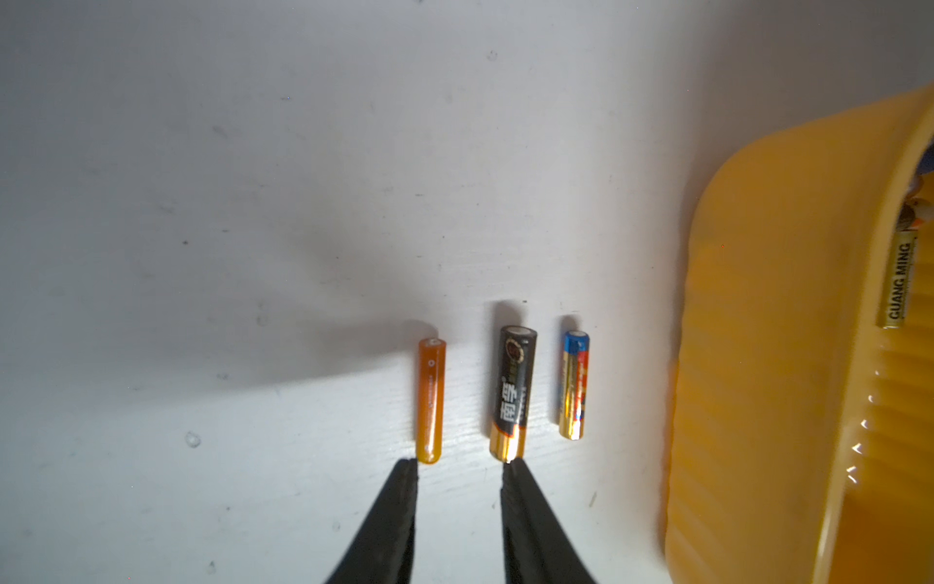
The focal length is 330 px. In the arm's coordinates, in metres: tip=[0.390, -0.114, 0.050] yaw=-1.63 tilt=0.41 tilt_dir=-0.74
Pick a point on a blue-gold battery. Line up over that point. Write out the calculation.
Blue-gold battery: at (575, 339)
Where the gripper would land: (442, 418)
Gap right in the picture ≈ 0.054 m
Gap up in the picture ≈ 0.024 m
Picture right, in the arm's axes = (cos(yaw), sin(yaw)) = (cos(-1.63), sin(-1.63)) = (-0.059, -0.998)
Picture up, in the arm's axes = (-sin(yaw), cos(yaw)) = (0.998, -0.059)
Move = gap right × picture right + gap up × picture up = 0.054 × (-0.059, -0.998) + 0.024 × (0.998, -0.059) = (0.021, -0.055) m
Target = tip + move = (0.390, -0.114) + (0.021, -0.055) = (0.411, -0.169) m
Length of the move = √(0.021² + (-0.055)²) = 0.059 m
Lined up before the move (within 0.02 m)? 0.059 ≥ 0.02, so no
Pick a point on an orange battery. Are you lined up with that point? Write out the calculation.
Orange battery: at (433, 347)
Where the gripper would land: (442, 418)
Gap right in the picture ≈ -0.004 m
Gap up in the picture ≈ 0.026 m
Picture right, in the arm's axes = (cos(yaw), sin(yaw)) = (cos(-1.63), sin(-1.63)) = (-0.059, -0.998)
Picture up, in the arm's axes = (-sin(yaw), cos(yaw)) = (0.998, -0.059)
Move = gap right × picture right + gap up × picture up = -0.004 × (-0.059, -0.998) + 0.026 × (0.998, -0.059) = (0.026, 0.002) m
Target = tip + move = (0.390, -0.114) + (0.026, 0.002) = (0.416, -0.112) m
Length of the move = √(0.026² + 0.002²) = 0.026 m
Lined up (within 0.02 m)? 0.026 ≥ 0.02, so no
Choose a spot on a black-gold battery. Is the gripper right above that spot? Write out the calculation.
Black-gold battery: at (517, 337)
Where the gripper would land: (442, 418)
Gap right in the picture ≈ 0.027 m
Gap up in the picture ≈ 0.029 m
Picture right, in the arm's axes = (cos(yaw), sin(yaw)) = (cos(-1.63), sin(-1.63)) = (-0.059, -0.998)
Picture up, in the arm's axes = (-sin(yaw), cos(yaw)) = (0.998, -0.059)
Move = gap right × picture right + gap up × picture up = 0.027 × (-0.059, -0.998) + 0.029 × (0.998, -0.059) = (0.027, -0.029) m
Target = tip + move = (0.390, -0.114) + (0.027, -0.029) = (0.417, -0.143) m
Length of the move = √(0.027² + (-0.029)²) = 0.040 m
Lined up (within 0.02 m)? 0.040 ≥ 0.02, so no
